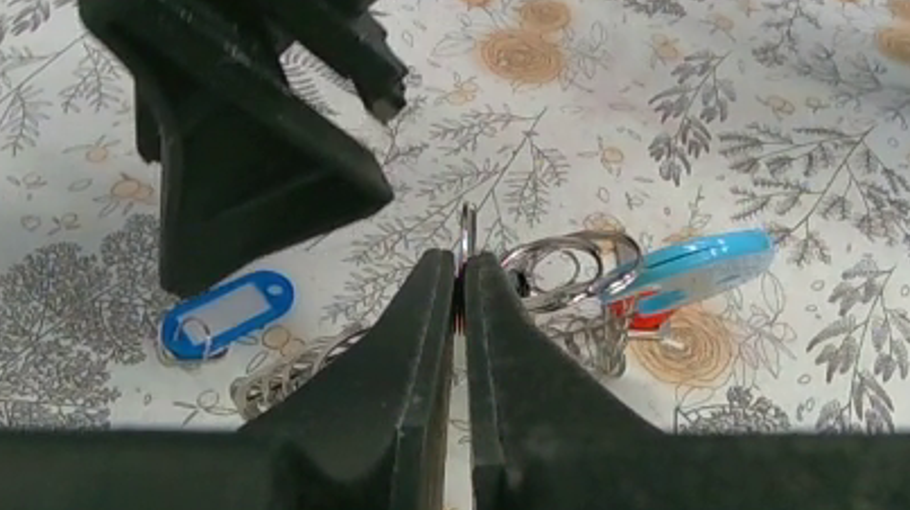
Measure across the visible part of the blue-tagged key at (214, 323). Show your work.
Physical span ≈ 4.8 cm
Edge pixels: (163, 348), (291, 286)
Span in pixels = √((291 − 163)² + (348 − 286)²) = 142 px
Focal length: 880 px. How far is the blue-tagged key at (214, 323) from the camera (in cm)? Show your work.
Depth = focal length × physical span ÷ span in pixels = 880 × 4.8 ÷ 142 = 29.7 cm
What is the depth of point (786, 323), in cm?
33.6
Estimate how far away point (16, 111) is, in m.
0.37
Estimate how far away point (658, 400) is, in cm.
30.6
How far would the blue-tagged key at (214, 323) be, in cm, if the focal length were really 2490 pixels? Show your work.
Depth = focal length × physical span ÷ span in pixels = 2490 × 4.8 ÷ 142 = 84.2 cm
